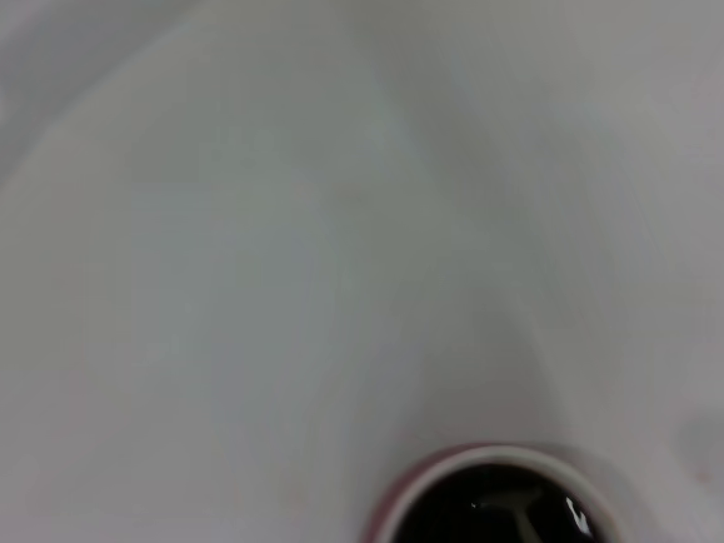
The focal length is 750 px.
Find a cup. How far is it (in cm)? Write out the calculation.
Pixel: (409, 493)
Edge pixels: (389, 493), (595, 493)
Size in the image = 595 − 389 = 206 px
Real size ≈ 8.4 cm
Distance from the camera = focal length × real size / size in the image = 750 × 8.4 / 206 = 30.6 cm
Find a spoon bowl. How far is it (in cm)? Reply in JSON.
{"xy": [518, 521], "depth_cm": 29.3}
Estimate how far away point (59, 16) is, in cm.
39.6
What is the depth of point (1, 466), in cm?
31.2
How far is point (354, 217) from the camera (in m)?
0.354
